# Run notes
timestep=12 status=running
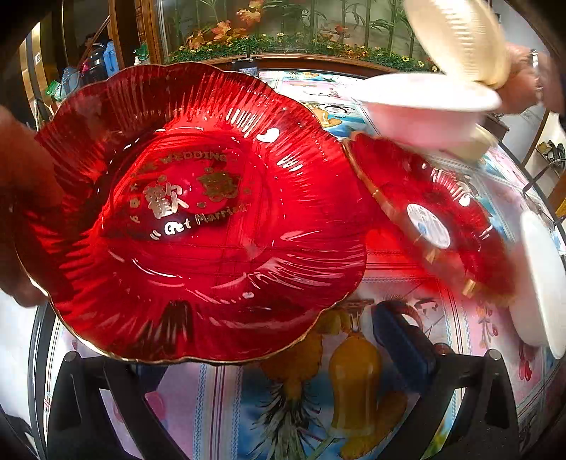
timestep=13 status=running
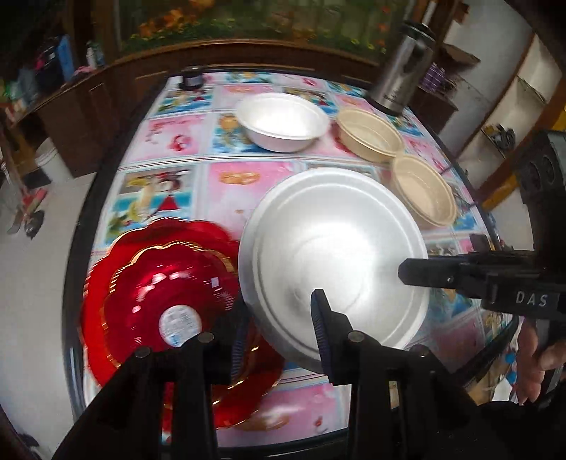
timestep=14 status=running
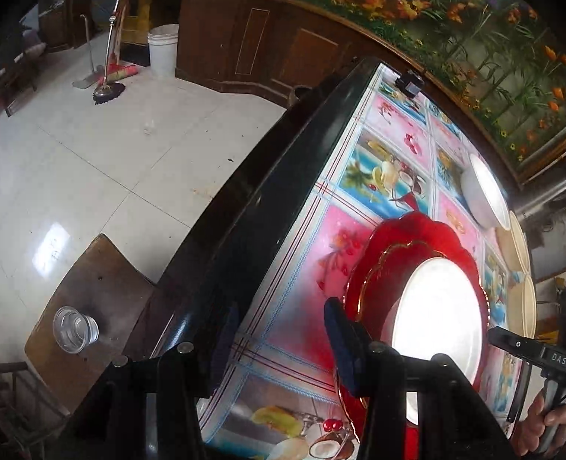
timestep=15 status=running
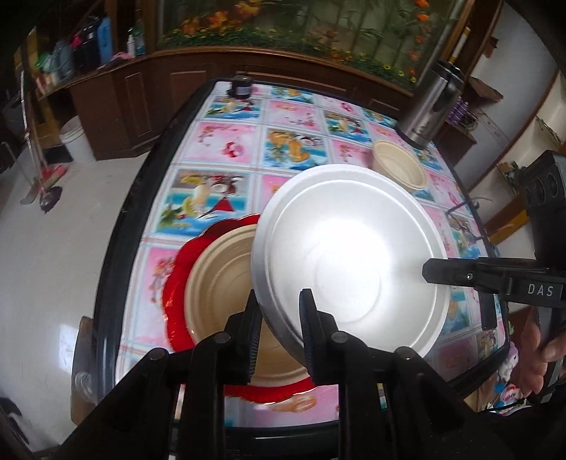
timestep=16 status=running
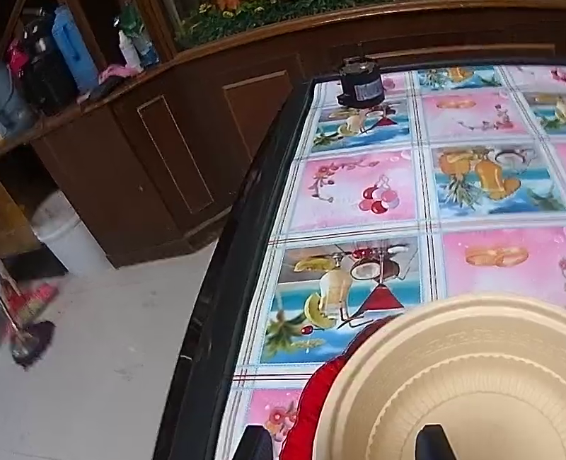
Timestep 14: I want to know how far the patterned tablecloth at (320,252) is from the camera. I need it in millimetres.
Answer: Roughly 177 millimeters.
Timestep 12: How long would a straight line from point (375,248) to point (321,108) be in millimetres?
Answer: I get 247 millimeters.
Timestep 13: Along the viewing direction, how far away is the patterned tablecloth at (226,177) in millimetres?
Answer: Roughly 293 millimeters from the viewpoint.
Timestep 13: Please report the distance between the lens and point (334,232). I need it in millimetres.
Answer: It's roughly 170 millimeters from the lens.
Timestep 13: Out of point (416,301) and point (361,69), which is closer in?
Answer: Point (416,301) sits closer.
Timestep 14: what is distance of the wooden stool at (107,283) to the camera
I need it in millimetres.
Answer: 324 millimeters or so.
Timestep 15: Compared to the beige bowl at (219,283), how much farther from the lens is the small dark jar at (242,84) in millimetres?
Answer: Around 240 millimeters, I think.
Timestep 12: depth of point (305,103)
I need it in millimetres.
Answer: Around 292 millimeters.
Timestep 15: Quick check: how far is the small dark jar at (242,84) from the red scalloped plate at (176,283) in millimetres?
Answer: The distance is about 497 millimeters.
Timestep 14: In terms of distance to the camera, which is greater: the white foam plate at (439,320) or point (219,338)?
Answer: That would be the white foam plate at (439,320).
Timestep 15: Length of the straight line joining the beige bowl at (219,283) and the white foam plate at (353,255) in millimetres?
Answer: I get 128 millimeters.
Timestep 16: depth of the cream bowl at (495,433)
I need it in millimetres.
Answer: 164 millimeters.
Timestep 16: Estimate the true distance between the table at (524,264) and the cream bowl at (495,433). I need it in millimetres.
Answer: It's about 195 millimeters.
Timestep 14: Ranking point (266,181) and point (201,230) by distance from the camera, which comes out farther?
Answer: That would be point (266,181).
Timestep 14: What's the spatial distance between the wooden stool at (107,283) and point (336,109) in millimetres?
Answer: That's roughly 474 millimeters.
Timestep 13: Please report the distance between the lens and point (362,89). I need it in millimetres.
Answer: Roughly 560 millimeters.
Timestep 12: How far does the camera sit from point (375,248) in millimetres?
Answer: About 138 millimeters from the camera.
